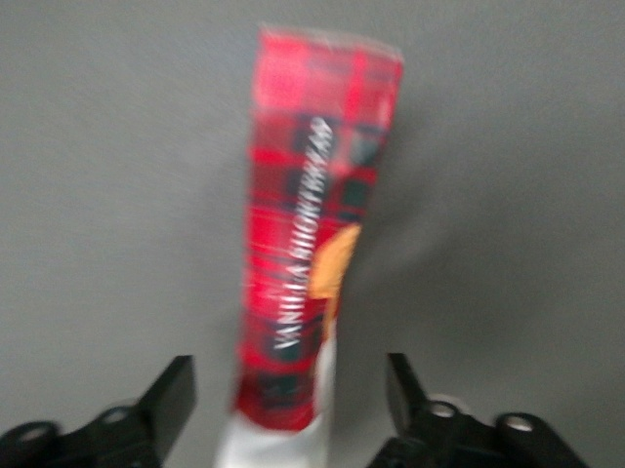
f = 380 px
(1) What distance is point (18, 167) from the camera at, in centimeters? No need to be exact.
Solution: 21
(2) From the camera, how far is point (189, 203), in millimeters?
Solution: 209
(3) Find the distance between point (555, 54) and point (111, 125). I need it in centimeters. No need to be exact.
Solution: 23
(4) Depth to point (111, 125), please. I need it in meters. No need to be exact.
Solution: 0.20
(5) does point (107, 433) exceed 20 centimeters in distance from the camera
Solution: no
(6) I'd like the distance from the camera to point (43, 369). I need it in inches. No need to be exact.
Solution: 9
